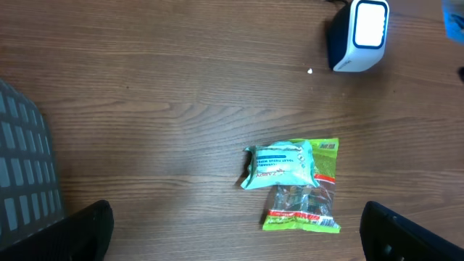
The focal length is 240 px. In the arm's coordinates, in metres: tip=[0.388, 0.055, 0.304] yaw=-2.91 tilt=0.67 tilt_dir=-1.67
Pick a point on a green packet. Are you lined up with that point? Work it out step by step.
Green packet: at (308, 206)
Going straight down, the gripper lands at: (185, 182)
Offset right in the picture ~ 0.209 m
Offset up in the picture ~ -0.042 m
Picture right, in the arm's axes = (cos(yaw), sin(yaw)) = (cos(-2.91), sin(-2.91)) = (-0.973, -0.230)
Picture up, in the arm's axes = (-sin(yaw), cos(yaw)) = (0.230, -0.973)
Move = offset right * picture right + offset up * picture up = 0.209 * (-0.973, -0.230) + (-0.042) * (0.230, -0.973) = (-0.213, -0.007) m
Goal = tip + move = (0.388, 0.055) + (-0.213, -0.007) = (0.175, 0.048) m
Distance to move = sqrt((-0.213)**2 + (-0.007)**2) = 0.213 m
Lined up (within 0.02 m)? 0.213 >= 0.02, so no
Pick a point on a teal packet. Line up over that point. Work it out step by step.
Teal packet: at (279, 166)
Going straight down, the gripper lands at: (185, 182)
Offset right in the picture ~ 0.147 m
Offset up in the picture ~ 0.027 m
Picture right, in the arm's axes = (cos(yaw), sin(yaw)) = (cos(-2.91), sin(-2.91)) = (-0.973, -0.230)
Picture up, in the arm's axes = (-sin(yaw), cos(yaw)) = (0.230, -0.973)
Move = offset right * picture right + offset up * picture up = 0.147 * (-0.973, -0.230) + 0.027 * (0.230, -0.973) = (-0.137, -0.060) m
Goal = tip + move = (0.388, 0.055) + (-0.137, -0.060) = (0.251, -0.005) m
Distance to move = sqrt((-0.137)**2 + (-0.060)**2) = 0.150 m
Lined up before moving (within 0.02 m)? 0.150 >= 0.02, so no
